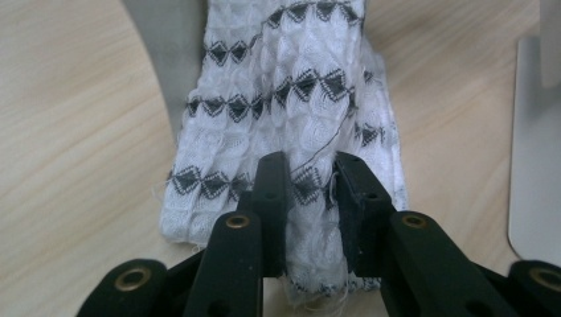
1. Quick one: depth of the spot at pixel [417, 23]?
17.6 cm
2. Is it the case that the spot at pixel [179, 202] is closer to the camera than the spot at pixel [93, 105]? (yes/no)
Yes
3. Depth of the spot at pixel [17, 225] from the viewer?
11.8 cm
